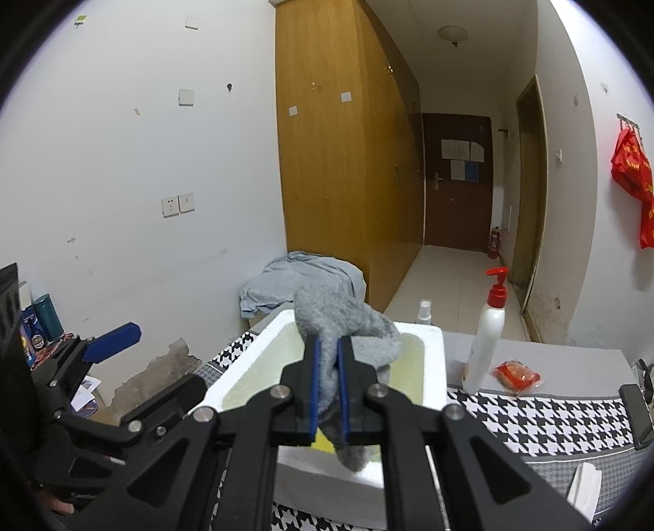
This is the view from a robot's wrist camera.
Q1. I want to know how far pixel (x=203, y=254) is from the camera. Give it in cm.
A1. Estimated at 112.1 centimetres.

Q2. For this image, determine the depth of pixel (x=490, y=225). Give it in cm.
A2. About 304.8 centimetres from the camera.

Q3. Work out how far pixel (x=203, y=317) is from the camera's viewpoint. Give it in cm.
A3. Somewhere near 117.0 centimetres.

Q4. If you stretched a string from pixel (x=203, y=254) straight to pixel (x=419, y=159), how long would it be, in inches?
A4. Around 112.4 inches.

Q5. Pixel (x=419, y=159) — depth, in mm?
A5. 2833 millimetres, roughly.

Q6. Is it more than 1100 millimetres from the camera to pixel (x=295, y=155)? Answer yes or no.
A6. yes

